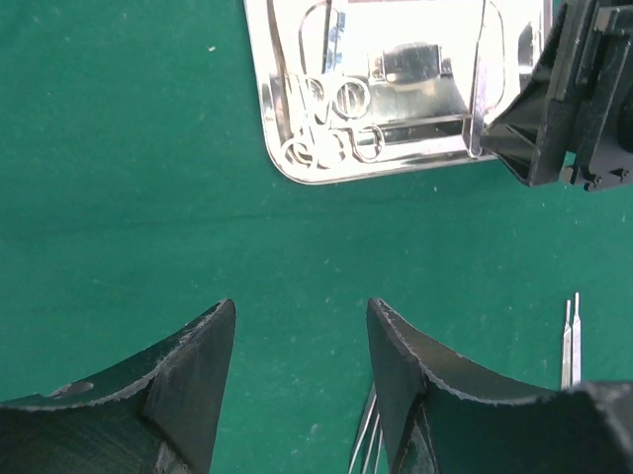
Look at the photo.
Q: Along the viewing direction, how far away is the tray @ (396, 89) in centimetres? Return JSON.
A: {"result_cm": 29.8}
Q: how far is the tray @ (396, 89) from the surface at (551, 193) in real life
Answer in centimetres. Return JSON.
A: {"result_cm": 17.8}
Q: Relative to the camera, is the surface at (50, 291) nearer than the surface at (551, 193)? Return JSON.
A: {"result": true}
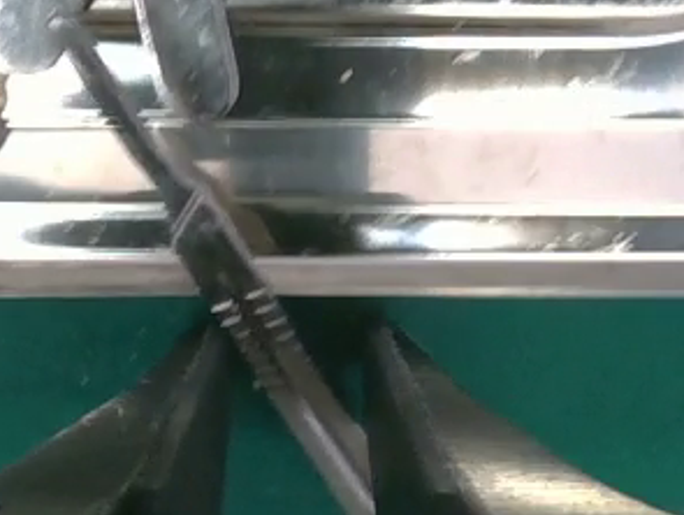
Q: Along the viewing direction, how far away is the steel tray @ (585, 235) in centimetres? Return JSON.
A: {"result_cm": 14.2}
Q: how far is the steel tray @ (585, 235) from the thin steel instrument @ (239, 307) in real life
Answer in centimetres. Return JSON.
A: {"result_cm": 5.4}
Q: Relative to the camera, is the surface at (622, 409) nearer than the surface at (265, 260)? Return JSON.
A: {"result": false}
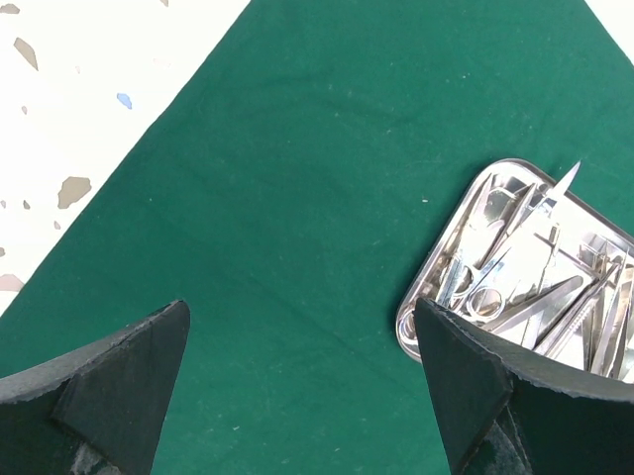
Q: Along the viewing direction, how far away is the surface at (187, 68) in centimetres? Return JSON.
A: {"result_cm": 22.9}
Q: how far is the cloth @ (297, 178) from the instruments @ (525, 288) in real life
Answer in centimetres. Return JSON.
A: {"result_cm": 19.9}
Q: Relative to the camera, is the cloth @ (297, 178) nearer than the instruments @ (525, 288)? Return JSON.
A: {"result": true}
